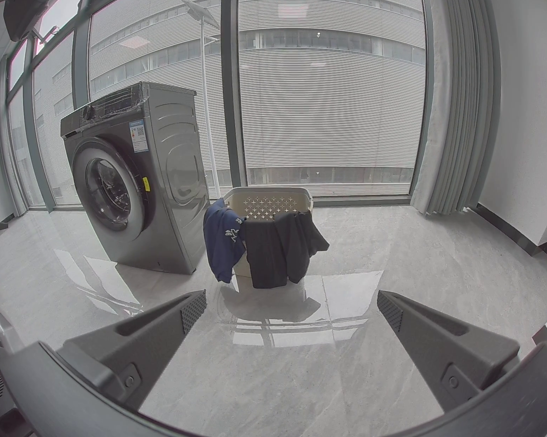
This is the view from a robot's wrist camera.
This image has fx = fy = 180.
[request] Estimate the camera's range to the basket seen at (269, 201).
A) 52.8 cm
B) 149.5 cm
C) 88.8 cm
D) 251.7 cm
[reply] C) 88.8 cm
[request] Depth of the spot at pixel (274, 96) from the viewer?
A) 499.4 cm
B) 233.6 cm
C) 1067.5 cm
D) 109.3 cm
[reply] D) 109.3 cm
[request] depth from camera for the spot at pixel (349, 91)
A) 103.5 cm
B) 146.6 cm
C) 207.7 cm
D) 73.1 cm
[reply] A) 103.5 cm
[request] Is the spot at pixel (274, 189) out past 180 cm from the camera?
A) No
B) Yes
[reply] A) No
